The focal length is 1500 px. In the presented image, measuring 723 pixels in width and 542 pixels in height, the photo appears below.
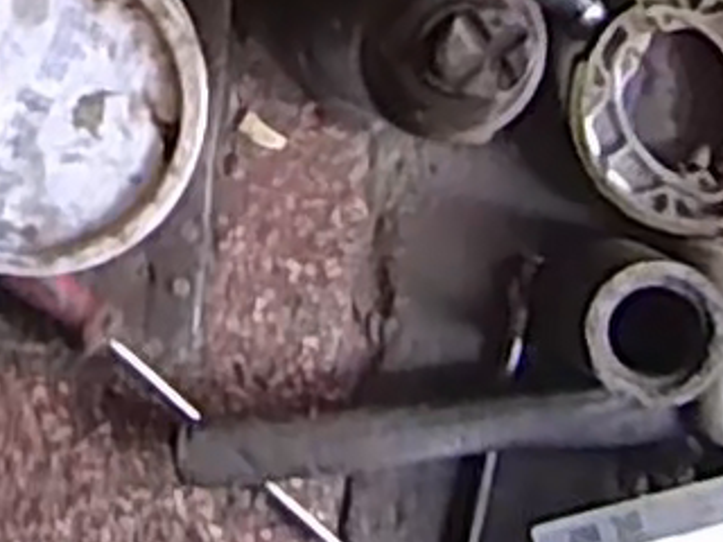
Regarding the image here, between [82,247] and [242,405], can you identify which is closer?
[82,247]

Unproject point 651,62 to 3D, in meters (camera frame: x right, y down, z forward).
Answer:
(0.121, -0.088, 0.638)

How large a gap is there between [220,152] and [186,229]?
0.035m

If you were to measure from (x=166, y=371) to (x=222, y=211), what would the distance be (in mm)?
73

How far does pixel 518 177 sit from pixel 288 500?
0.168m

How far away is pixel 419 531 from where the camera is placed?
2.181 ft

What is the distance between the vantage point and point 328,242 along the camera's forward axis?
63.9 centimetres

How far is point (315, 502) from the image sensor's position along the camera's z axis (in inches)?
25.75

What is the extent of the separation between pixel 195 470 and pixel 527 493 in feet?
0.484

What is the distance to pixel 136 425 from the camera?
2.105ft

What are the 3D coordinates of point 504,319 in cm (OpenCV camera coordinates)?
(6.0, 2.0, 64.9)

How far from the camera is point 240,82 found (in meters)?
0.616

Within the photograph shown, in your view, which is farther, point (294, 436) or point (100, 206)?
point (294, 436)

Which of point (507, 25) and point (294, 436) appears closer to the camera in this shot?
point (507, 25)

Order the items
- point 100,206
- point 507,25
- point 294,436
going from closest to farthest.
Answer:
point 507,25
point 100,206
point 294,436

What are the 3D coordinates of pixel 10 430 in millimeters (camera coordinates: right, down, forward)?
(-150, 68, 638)

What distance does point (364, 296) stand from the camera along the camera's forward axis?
2.117 ft

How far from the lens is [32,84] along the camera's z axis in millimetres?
508

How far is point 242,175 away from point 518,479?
0.585ft

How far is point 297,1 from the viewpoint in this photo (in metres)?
0.612

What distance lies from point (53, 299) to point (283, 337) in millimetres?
100

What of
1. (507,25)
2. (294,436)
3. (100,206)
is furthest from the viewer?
(294,436)

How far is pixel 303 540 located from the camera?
65.7 centimetres
